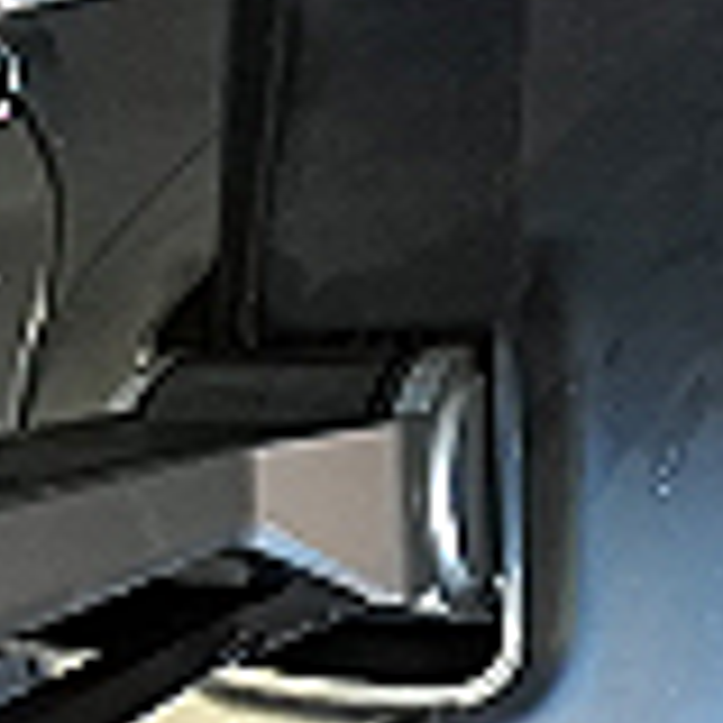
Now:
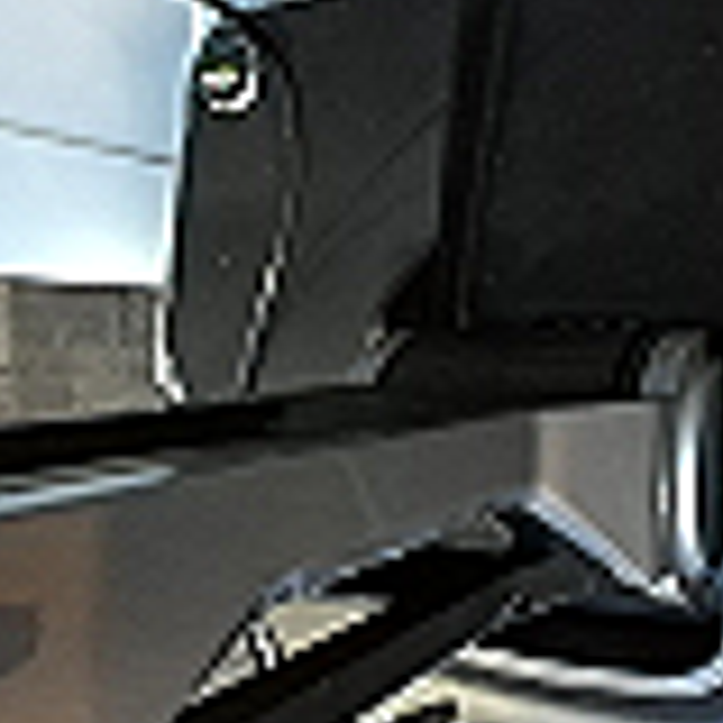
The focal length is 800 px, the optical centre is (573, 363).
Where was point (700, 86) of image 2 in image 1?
[476, 97]
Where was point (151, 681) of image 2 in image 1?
out of view
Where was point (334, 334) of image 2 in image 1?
[108, 355]
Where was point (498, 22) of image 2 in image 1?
[277, 29]
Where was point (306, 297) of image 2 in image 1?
[79, 318]
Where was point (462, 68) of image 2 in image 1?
[236, 77]
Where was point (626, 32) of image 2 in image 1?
[405, 41]
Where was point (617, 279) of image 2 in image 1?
[401, 291]
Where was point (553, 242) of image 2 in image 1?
[337, 255]
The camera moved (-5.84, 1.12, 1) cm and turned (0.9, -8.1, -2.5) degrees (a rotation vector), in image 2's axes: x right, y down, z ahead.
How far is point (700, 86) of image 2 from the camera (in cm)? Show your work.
In image 1: (476, 97)
Lens distortion: small
With the camera's turn undone = (476, 97) rotated by (-0.9, 8.1, 2.5) degrees = (601, 111)
Shift in x = 601 - 700 = -99 px
Pixels from centre = 601 - 573 = 28 px
Depth = (focal length * move right - pixels from centre * move ahead) / shift = (800 * (-5.84) - 28 * 1) / (-99) = (-4672 - 28) / (-99) = -4700 / (-99) = 47.5 cm
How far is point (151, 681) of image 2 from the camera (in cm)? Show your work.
In image 1: out of view, so can't triangulate
Estimated depth ~ 13.1 cm
